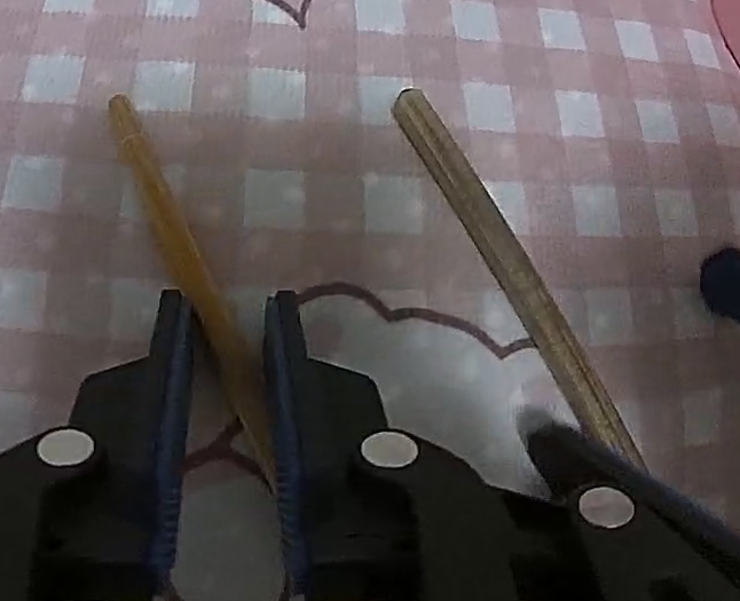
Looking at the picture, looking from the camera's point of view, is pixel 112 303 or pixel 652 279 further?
pixel 652 279

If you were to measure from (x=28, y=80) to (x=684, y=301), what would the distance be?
0.500ft

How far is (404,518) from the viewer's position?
79 mm

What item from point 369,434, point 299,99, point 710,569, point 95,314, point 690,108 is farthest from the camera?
point 690,108

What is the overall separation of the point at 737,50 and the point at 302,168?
133 millimetres

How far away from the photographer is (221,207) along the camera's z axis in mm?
133

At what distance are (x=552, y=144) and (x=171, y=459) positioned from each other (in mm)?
110

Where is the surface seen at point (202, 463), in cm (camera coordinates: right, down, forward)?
(-2.8, 2.9, 12.1)

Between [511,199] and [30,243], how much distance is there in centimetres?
9.8

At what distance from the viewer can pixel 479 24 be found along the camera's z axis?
0.159 meters

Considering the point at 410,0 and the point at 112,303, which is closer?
the point at 112,303

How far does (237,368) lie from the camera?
12.5cm

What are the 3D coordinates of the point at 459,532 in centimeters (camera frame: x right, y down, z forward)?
(1.0, 2.5, 7.3)

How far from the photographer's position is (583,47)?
6.49 inches

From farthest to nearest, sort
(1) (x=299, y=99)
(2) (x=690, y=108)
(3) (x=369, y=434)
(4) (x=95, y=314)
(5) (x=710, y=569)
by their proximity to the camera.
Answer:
(2) (x=690, y=108) > (1) (x=299, y=99) > (4) (x=95, y=314) > (3) (x=369, y=434) > (5) (x=710, y=569)

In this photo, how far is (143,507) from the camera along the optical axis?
7.8 cm

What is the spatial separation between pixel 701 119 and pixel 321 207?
0.105 metres

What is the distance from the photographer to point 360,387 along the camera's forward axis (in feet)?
0.336

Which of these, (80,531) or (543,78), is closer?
(80,531)

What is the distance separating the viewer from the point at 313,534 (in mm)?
77

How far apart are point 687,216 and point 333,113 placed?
8.8 centimetres

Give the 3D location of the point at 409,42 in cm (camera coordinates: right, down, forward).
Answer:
(1.0, -5.7, 15.3)

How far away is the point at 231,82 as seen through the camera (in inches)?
5.53
